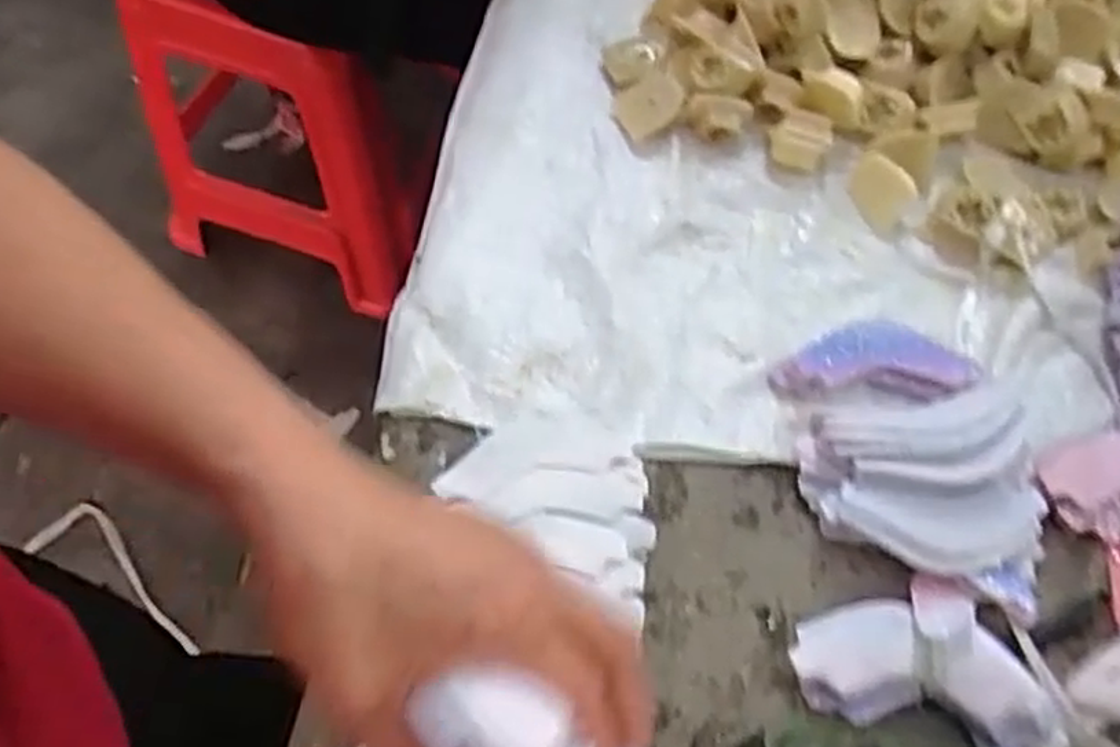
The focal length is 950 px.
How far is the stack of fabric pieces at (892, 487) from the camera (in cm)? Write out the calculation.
Edge pixels: (769, 384), (1047, 509)
Real span ≈ 17.3 cm
Apparent span = √((1047 - 769)² + (509 - 384)²) = 305 px
Distance = focal length × real span / apparent span = 950 × 17.3 / 305 = 53.9 cm
